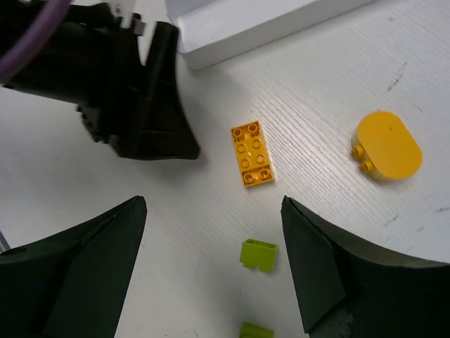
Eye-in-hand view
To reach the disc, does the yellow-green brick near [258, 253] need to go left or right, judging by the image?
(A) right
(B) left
(A)
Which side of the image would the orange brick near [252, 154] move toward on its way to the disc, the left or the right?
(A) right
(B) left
(A)
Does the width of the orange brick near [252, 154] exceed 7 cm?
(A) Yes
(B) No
(B)
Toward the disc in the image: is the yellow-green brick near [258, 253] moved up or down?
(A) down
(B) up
(B)
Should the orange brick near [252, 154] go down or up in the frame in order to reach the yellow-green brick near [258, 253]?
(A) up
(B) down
(B)
